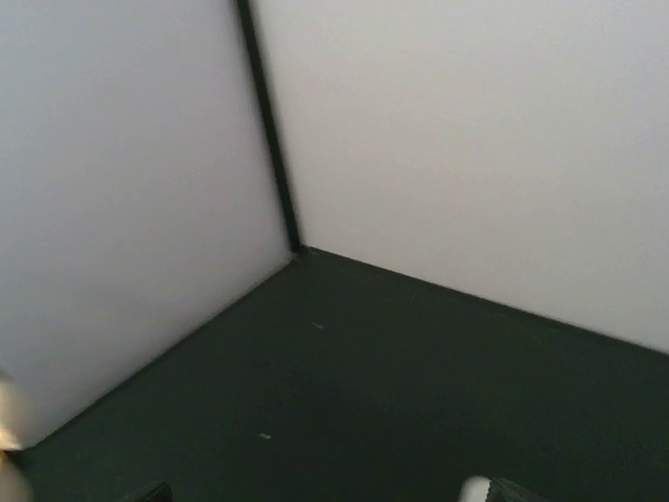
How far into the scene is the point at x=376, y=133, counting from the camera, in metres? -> 0.771 m
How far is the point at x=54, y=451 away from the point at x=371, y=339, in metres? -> 0.488 m
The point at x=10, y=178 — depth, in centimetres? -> 59.8 cm
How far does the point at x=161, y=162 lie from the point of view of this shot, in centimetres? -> 77.0 cm
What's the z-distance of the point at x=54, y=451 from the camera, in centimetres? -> 61.9 cm
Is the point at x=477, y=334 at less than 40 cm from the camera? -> nope
